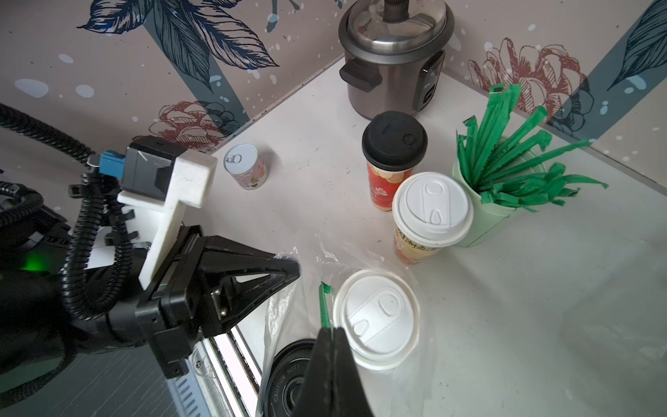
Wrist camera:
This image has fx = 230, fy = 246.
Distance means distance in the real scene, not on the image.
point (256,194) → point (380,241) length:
286 mm
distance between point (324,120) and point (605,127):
569 mm
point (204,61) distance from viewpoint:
523 mm
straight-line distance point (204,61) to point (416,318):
620 mm
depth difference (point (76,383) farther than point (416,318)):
178 mm
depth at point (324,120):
587 mm
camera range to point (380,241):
444 mm
